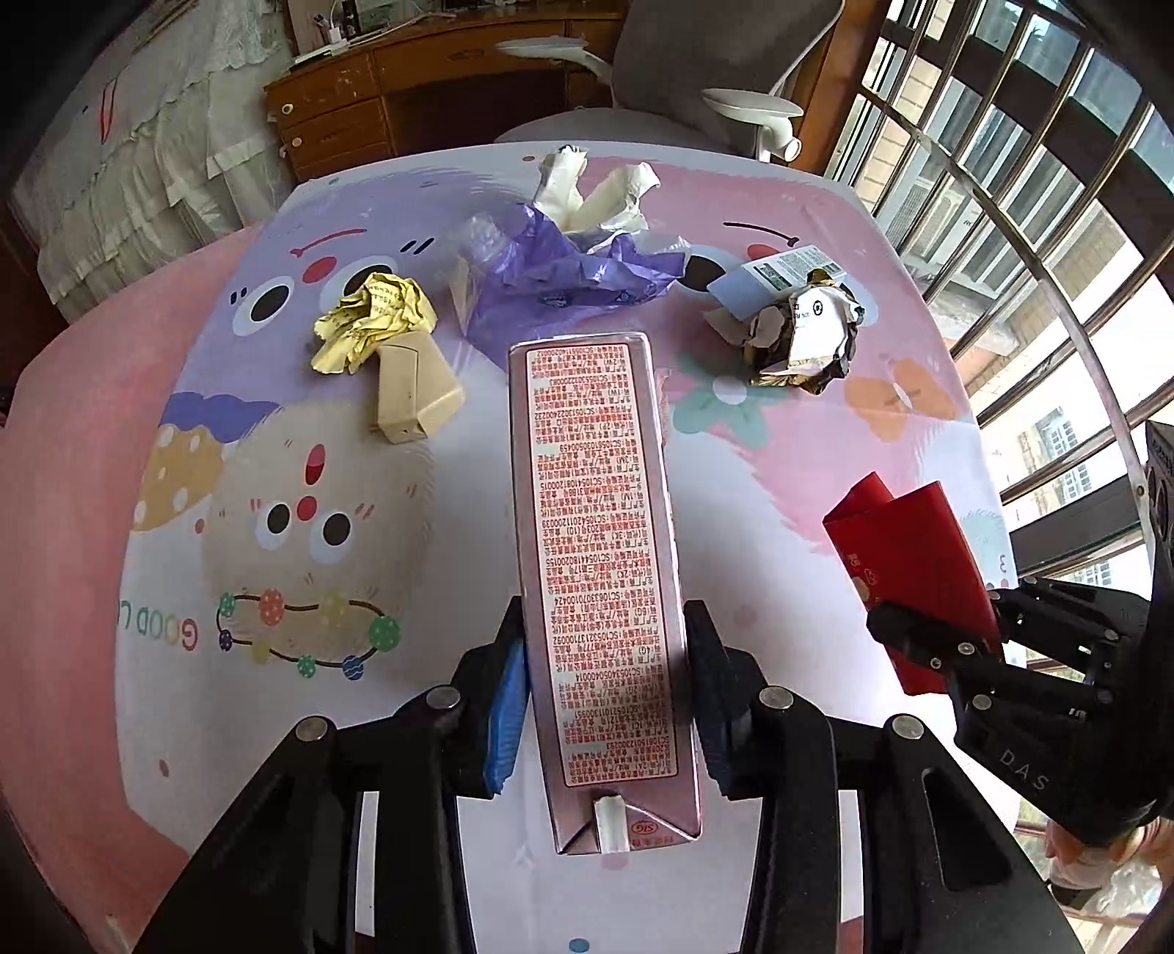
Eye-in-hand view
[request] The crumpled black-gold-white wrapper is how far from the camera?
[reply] 20.1 cm
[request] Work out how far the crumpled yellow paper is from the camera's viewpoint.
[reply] 21.3 cm
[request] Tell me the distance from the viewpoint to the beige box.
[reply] 21.4 cm
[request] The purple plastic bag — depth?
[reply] 20.9 cm
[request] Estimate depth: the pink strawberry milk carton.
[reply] 11.2 cm
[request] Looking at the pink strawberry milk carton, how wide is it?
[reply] 3.9 cm
